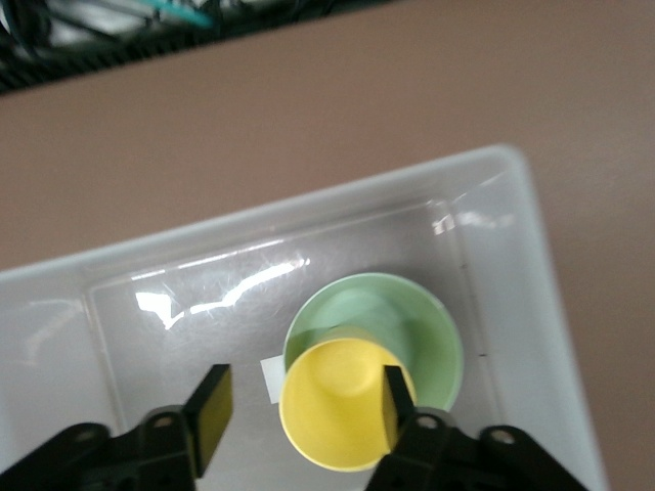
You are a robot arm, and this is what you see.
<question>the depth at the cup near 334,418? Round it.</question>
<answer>0.27 m.</answer>
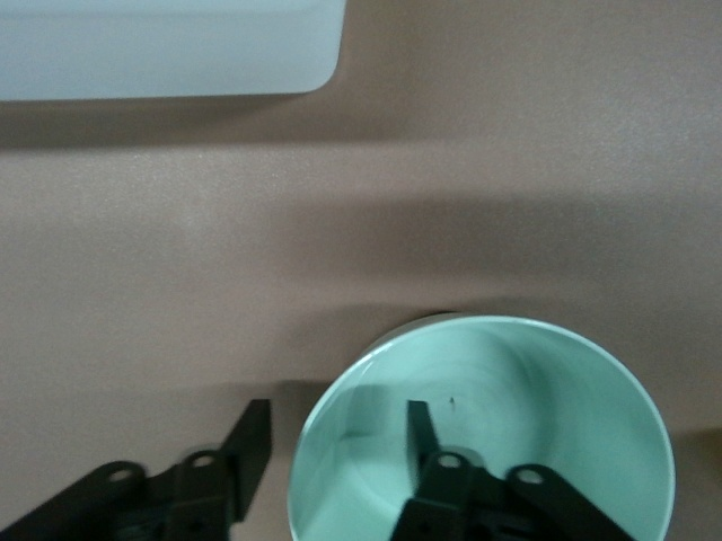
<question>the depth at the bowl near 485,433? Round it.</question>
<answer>0.18 m.</answer>
